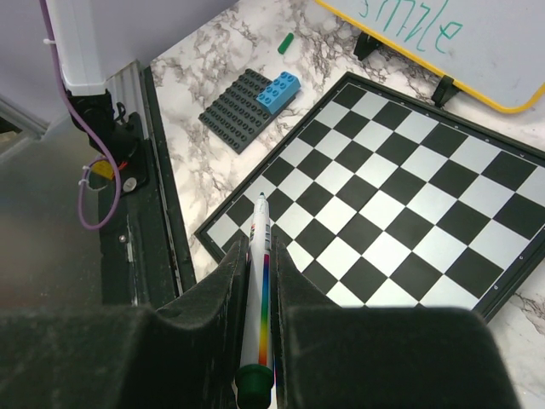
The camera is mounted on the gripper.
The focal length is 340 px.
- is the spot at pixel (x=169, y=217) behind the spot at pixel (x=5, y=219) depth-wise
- No.
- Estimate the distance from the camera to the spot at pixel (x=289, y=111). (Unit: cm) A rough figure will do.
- 52 centimetres.
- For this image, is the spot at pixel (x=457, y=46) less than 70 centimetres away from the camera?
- Yes.
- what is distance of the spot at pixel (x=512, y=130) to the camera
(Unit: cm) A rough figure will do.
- 37 centimetres.
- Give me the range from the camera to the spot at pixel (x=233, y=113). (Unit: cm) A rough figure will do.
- 55 centimetres.
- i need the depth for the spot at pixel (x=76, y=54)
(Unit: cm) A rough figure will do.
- 48 centimetres.
